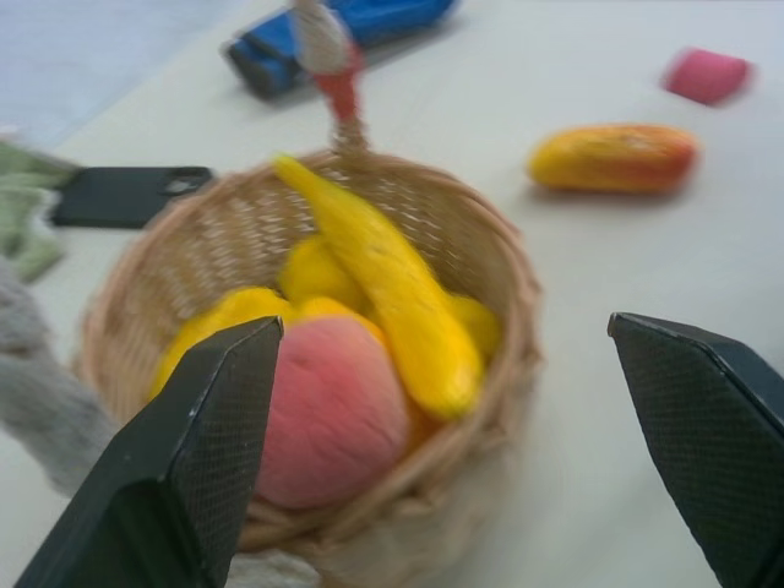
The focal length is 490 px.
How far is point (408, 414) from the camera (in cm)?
18.2
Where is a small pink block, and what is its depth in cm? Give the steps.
Position in the image: (704, 76)
Opposite edges: (669, 68), (744, 87)
Size in the image = sqrt((744 - 669)**2 + (87 - 68)**2) = 77 px
Actual size ~ 6.7 cm
Depth = focal length * actual size / size in the image = 490 * 6.7 / 77 = 42.6 cm
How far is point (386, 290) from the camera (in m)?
0.234
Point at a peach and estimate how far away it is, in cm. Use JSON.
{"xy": [330, 413], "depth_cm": 15.8}
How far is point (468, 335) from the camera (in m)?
0.219
